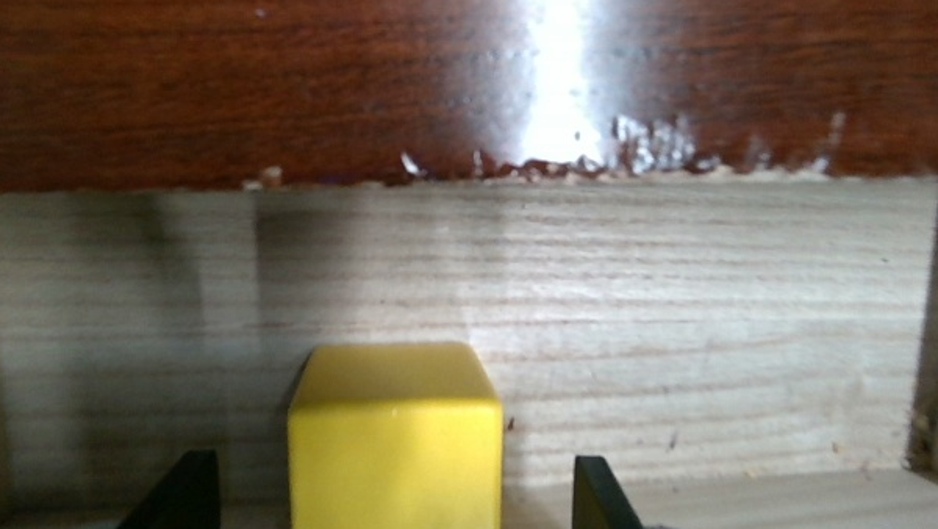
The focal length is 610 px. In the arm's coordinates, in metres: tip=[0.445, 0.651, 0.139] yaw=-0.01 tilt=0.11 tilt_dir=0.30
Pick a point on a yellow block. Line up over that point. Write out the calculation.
Yellow block: at (394, 426)
Going straight down, the gripper lands at: (401, 470)
Offset right in the image ≈ -0.002 m
Offset up in the image ≈ 0.021 m
Image right, in the arm's axes = (cos(yaw), sin(yaw)) = (cos(-0.01), sin(-0.01)) = (1.000, -0.010)
Image up, in the arm's axes = (-sin(yaw), cos(yaw)) = (0.010, 1.000)
Move = offset right × image right + offset up × image up = -0.002 × (1.000, -0.010) + 0.021 × (0.010, 1.000) = (-0.002, 0.021) m
Target = tip + move = (0.445, 0.651) + (-0.002, 0.021) = (0.443, 0.672) m
Distance to move = √((-0.002)² + 0.021²) = 0.021 m
Lined up before moving (within 0.02 m)? 0.021 ≥ 0.02, so no
